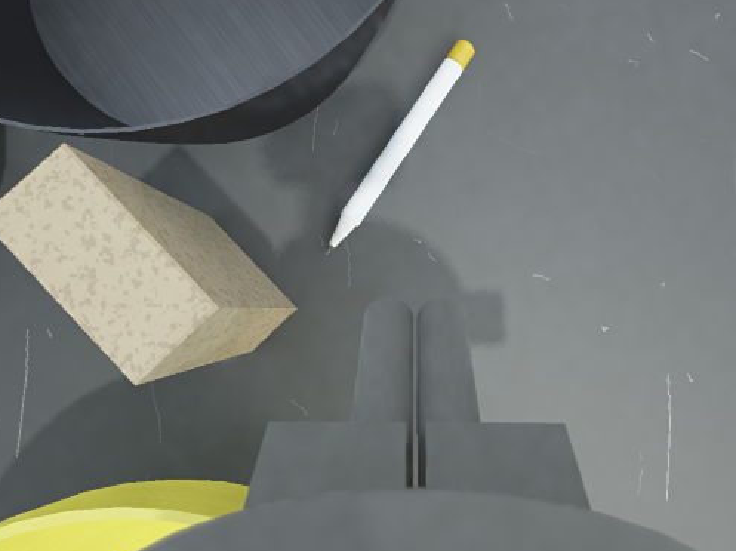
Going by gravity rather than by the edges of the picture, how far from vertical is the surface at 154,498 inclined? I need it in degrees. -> 2
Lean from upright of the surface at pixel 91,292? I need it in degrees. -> 90
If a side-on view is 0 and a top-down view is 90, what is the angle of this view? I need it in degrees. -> 86
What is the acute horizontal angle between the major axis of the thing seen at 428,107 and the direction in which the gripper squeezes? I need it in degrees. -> 57
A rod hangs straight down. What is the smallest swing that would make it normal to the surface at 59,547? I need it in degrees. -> 58
